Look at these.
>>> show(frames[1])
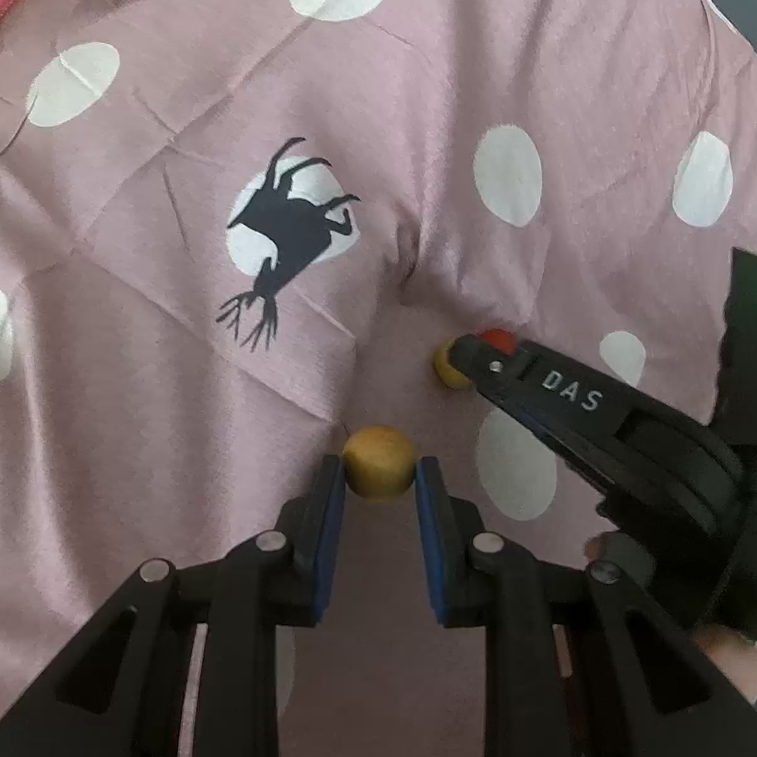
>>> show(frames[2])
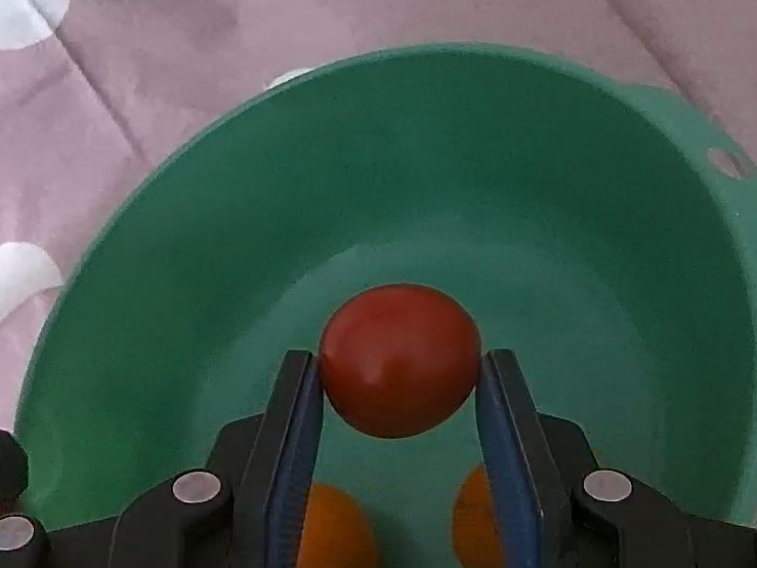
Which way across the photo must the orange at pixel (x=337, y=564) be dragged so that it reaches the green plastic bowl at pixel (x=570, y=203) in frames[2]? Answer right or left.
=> right
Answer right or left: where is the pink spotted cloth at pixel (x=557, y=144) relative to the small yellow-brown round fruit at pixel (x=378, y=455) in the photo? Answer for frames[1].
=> right
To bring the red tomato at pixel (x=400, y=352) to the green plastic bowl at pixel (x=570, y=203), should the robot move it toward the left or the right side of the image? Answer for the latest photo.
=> right
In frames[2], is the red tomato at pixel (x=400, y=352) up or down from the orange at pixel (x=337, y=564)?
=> up
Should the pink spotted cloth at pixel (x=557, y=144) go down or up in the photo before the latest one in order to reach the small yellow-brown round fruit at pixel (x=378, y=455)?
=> down
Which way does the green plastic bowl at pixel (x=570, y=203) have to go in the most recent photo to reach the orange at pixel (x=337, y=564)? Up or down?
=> down
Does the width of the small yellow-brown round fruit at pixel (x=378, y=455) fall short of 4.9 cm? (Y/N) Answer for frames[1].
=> Y
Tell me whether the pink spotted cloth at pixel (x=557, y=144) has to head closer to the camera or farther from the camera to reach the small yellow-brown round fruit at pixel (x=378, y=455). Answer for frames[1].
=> closer
